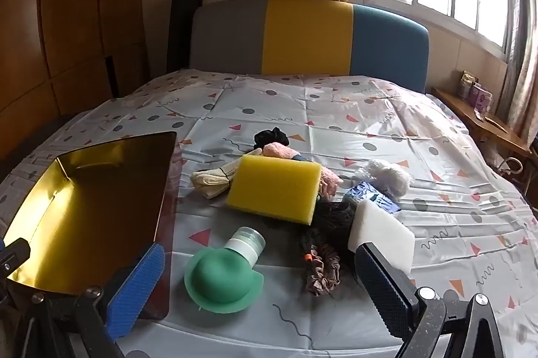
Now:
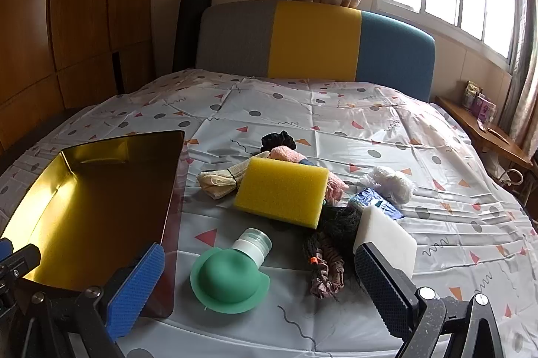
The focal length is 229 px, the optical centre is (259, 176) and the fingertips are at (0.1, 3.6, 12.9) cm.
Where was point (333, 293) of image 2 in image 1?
[329, 290]
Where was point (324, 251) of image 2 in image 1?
[319, 247]
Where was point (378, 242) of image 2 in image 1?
[376, 239]
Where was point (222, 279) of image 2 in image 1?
[216, 279]
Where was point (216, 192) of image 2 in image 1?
[209, 192]
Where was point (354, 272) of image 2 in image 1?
[352, 270]
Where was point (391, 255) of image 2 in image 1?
[388, 251]
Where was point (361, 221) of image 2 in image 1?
[355, 216]
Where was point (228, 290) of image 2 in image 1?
[221, 290]
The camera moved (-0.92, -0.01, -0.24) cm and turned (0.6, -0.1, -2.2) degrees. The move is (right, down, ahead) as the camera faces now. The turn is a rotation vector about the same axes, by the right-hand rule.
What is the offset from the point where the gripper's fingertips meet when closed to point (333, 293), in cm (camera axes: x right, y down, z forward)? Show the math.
Same point in image 1: (329, 290)
Lens distortion: too large to triangulate
Depth ~ 19.3 cm
Right of the camera ~ 7.2 cm
Down from the camera ~ 11.3 cm
From the fingertips = (right, down, depth) - fingertips = (7.2, 11.3, 19.3) - (0.1, 3.6, 12.9) = (7.1, 7.7, 6.4) cm
Would closing now pinch that exact spot? no
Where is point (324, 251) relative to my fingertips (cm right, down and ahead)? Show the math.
Same point in image 1: (319, 247)
Lens distortion: small
With the camera's turn undone = (319, 247) rotated by (-0.6, 0.1, 2.2) degrees = (317, 252)
Shift in x = 317 - 324 = -7 px, too small to triangulate
Depth ~ 23.5 cm
Right of the camera ~ 7.2 cm
Down from the camera ~ 8.2 cm
From the fingertips = (right, down, depth) - fingertips = (7.2, 8.2, 23.5) - (0.1, 3.6, 12.9) = (7.1, 4.6, 10.6) cm
Would closing now pinch that exact spot? no
